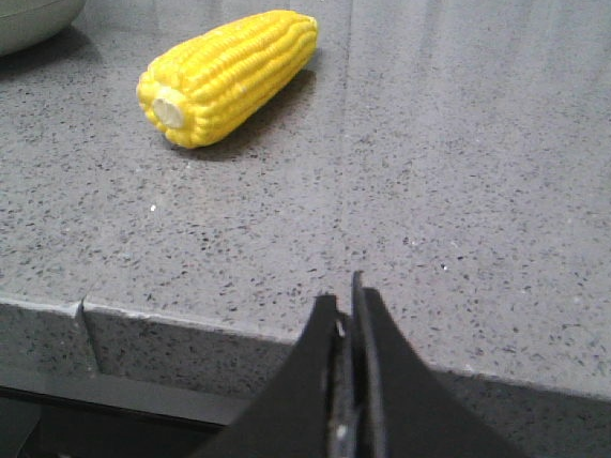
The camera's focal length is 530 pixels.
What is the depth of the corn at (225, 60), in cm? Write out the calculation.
True size ~ 4.7 cm
Endpoints: (204, 34), (261, 105)
Size in pixels = sqrt((261 - 204)**2 + (105 - 34)**2) = 91 px
Depth = focal length * true size / size in pixels = 530 * 4.7 / 91 = 27.4 cm
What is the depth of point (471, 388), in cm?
17.5
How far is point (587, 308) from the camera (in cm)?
20.1
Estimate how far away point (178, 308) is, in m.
0.187
